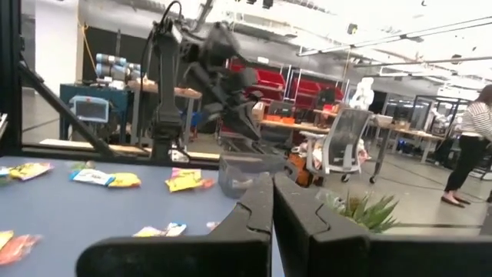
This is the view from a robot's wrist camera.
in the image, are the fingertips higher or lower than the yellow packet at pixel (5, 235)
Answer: higher
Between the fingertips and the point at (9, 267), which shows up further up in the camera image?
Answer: the fingertips
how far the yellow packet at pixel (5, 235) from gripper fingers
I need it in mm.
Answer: 431mm
